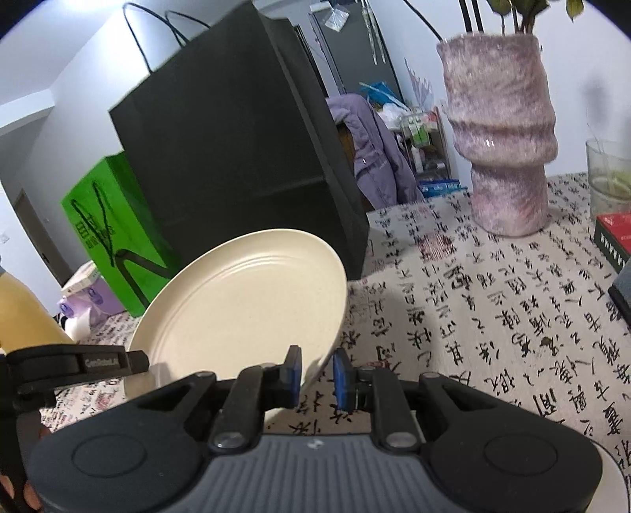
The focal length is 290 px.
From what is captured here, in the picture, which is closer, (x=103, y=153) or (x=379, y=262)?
(x=379, y=262)

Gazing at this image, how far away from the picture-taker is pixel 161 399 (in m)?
0.071

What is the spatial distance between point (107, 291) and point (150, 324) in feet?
1.305

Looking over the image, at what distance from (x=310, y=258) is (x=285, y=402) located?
14.2 cm

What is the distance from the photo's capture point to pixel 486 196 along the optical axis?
0.306m

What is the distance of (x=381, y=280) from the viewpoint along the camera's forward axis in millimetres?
332

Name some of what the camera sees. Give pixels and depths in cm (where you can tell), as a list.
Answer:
- cream plate [245,308]: 22.6 cm
- red box [615,237]
- glass [609,178]
- pink vase [501,142]: 23.5 cm

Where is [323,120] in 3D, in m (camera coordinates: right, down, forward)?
(0.007, -0.178, 0.283)

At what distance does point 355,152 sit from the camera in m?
0.883

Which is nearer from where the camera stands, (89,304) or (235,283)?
(235,283)

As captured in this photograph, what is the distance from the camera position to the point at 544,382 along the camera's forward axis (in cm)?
16.7

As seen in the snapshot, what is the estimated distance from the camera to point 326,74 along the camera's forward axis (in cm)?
357.8

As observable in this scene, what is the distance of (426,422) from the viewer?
0.074 m

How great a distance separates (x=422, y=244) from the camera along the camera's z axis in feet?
1.170

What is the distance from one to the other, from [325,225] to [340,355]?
211 millimetres

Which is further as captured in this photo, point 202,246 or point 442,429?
point 202,246

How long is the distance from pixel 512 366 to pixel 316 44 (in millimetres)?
4807

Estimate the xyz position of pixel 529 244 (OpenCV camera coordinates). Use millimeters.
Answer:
(258, -49, 285)
